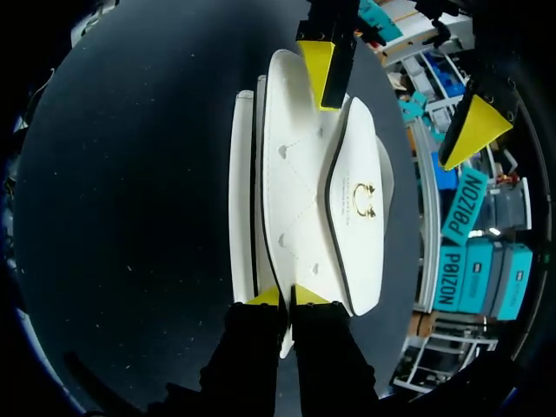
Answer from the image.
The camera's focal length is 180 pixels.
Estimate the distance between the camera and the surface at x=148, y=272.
9.0 centimetres
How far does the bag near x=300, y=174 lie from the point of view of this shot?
10.9 centimetres
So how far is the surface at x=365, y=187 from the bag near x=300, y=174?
6.6 centimetres
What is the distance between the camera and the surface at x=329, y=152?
12.7 centimetres
